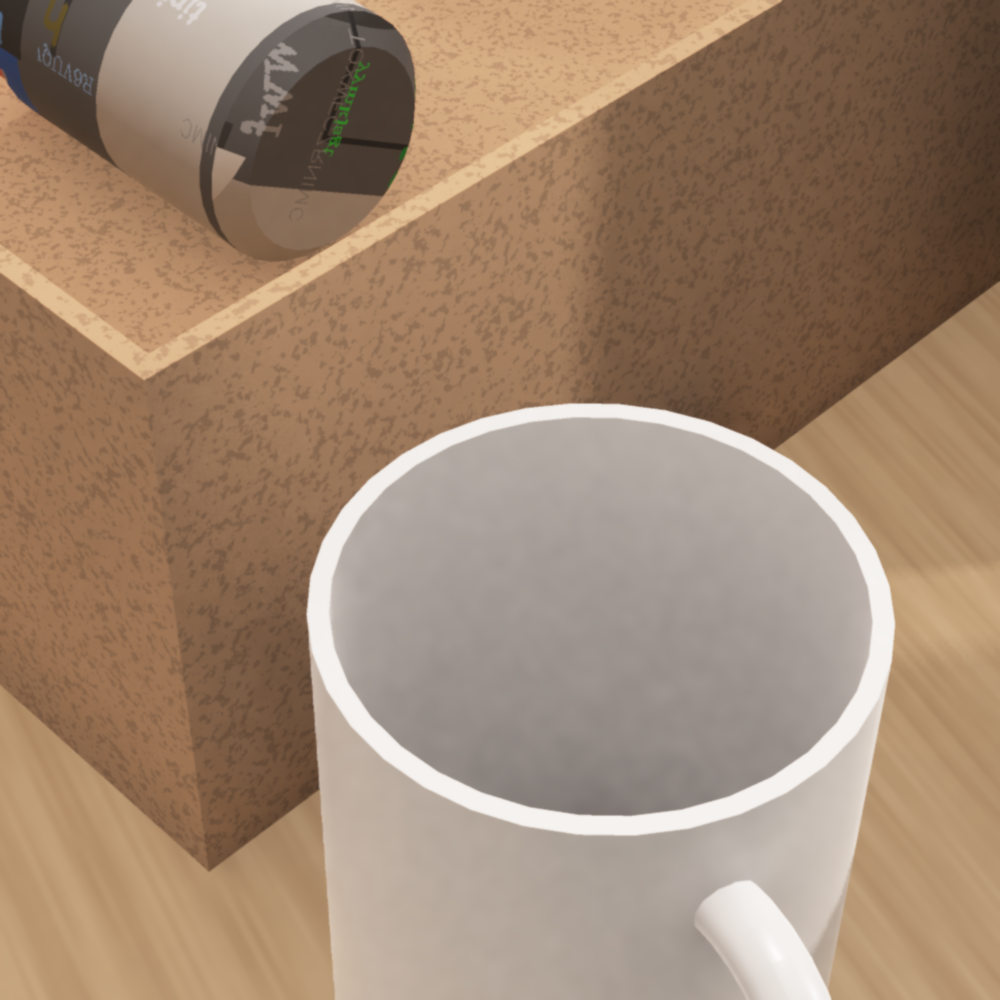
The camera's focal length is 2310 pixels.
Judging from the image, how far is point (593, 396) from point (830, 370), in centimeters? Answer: About 8.8 cm apart.
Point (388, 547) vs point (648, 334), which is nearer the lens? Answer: The nearer one is point (388, 547).
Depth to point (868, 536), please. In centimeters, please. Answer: Its depth is about 48.5 cm.
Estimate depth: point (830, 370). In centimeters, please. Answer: The depth is 50.4 cm.
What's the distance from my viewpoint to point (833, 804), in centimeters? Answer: The camera is 31.5 cm from point (833, 804).
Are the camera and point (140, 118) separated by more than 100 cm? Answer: no
